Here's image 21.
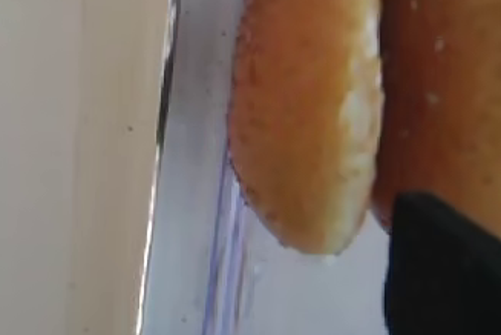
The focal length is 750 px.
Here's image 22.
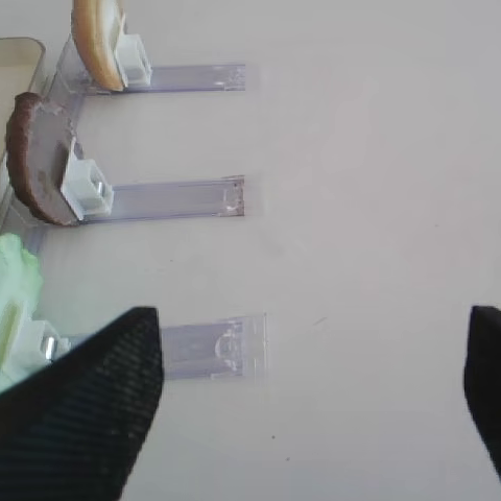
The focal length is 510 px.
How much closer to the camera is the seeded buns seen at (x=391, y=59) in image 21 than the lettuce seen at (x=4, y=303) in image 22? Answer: 122 millimetres
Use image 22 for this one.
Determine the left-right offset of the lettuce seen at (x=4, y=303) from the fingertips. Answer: Left: 171 millimetres
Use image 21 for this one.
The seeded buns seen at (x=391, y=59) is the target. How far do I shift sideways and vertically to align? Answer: Right: 50 millimetres, up: 14 millimetres
